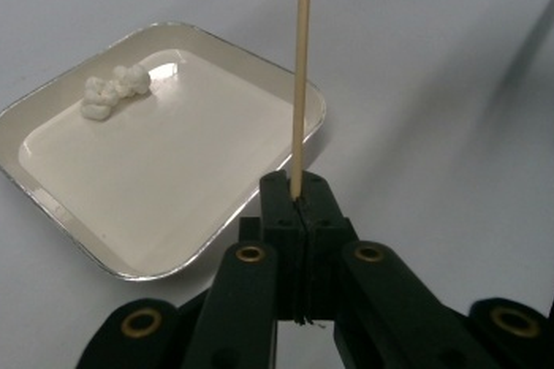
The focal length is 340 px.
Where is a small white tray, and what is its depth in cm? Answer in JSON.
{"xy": [157, 186], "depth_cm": 18.5}
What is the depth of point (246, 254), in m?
0.074
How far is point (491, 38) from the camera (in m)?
0.261
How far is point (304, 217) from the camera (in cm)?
8.3
